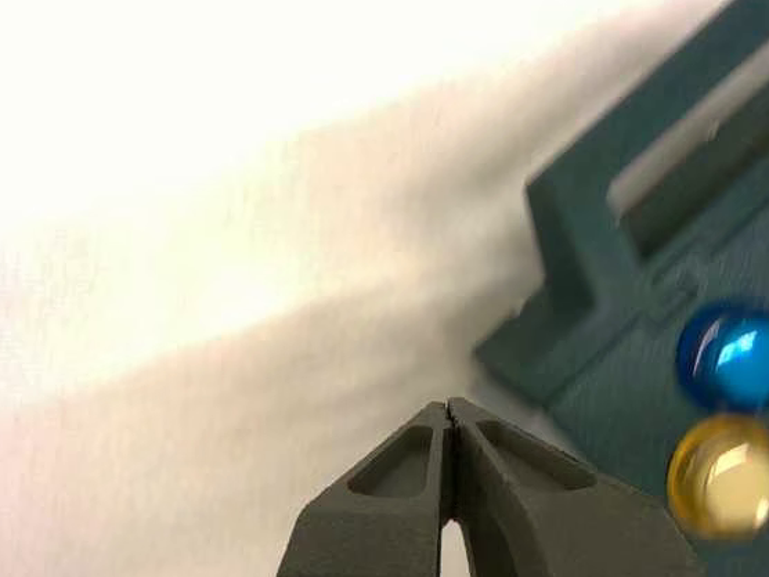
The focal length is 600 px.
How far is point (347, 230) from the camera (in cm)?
23.2
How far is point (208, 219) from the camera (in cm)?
22.7
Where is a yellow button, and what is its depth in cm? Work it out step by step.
Pixel: (725, 478)
Edges: (724, 414), (724, 537)
Size in pixels = 537 - 414 = 123 px
Real size ≈ 3.4 cm
Depth = focal length * real size / size in pixels = 600 * 3.4 / 123 = 16.6 cm
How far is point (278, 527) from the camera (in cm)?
24.0
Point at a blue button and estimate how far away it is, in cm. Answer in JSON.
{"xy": [737, 342], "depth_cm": 16.3}
